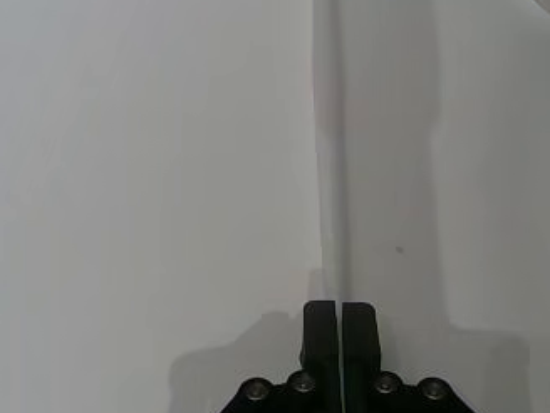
Query: Estimate depth: the straw at pixel [327, 113]. Use m. Roughly is fine. Number only.
Result: 0.21
Query: When you look at this picture and think about how far things are from the camera, which would you say is nearer, point [14, 366] or point [327, 183]?
Result: point [14, 366]
Query: Kindly provide the distance between the straw at pixel [327, 113] and point [327, 183]. Use m. Roughly is fine. Number only.
Result: 0.03
Query: For this image, determine the depth of point [118, 54]. Use m. Roughly is fine. Number only.
Result: 0.23
Query: How long would a straight line from point [470, 289] to point [118, 54] be in m? Roughly is fine. Number only.
Result: 0.14
Query: what's the real distance point [14, 366] to point [482, 328]
Use m. Roughly is fine. Number only.
Result: 0.12
